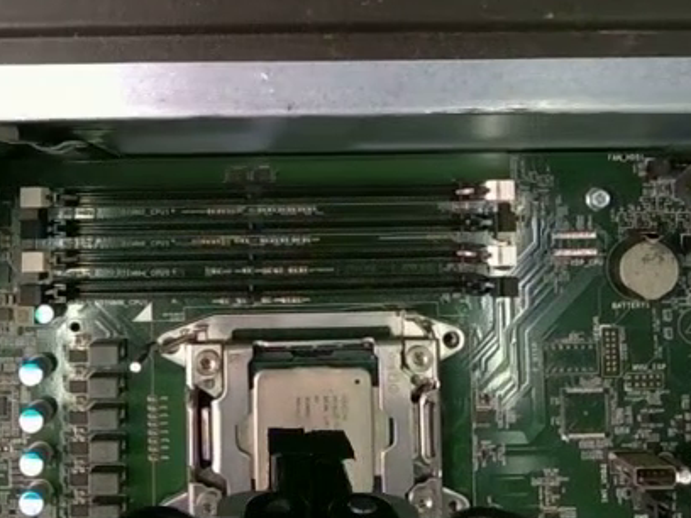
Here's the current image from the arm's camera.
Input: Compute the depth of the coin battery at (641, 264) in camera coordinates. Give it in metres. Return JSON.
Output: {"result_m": 0.222}
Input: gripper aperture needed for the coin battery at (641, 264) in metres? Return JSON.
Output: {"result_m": 0.023}
